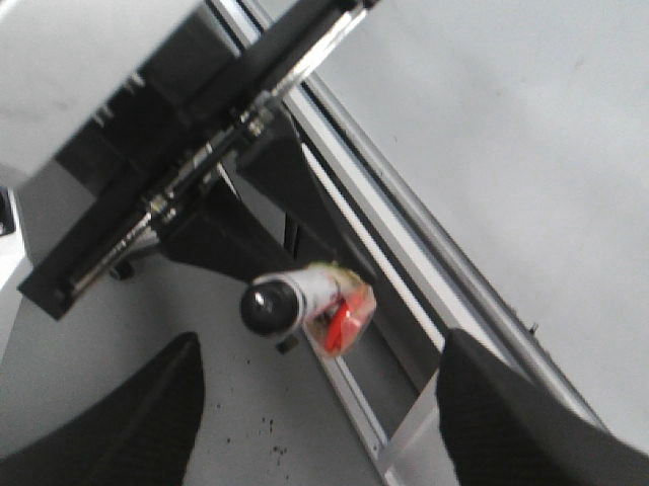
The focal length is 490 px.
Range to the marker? 0.129 meters
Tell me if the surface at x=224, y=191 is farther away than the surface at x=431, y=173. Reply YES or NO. NO
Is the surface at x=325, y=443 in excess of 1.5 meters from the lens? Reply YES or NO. NO
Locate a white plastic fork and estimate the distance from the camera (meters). not visible
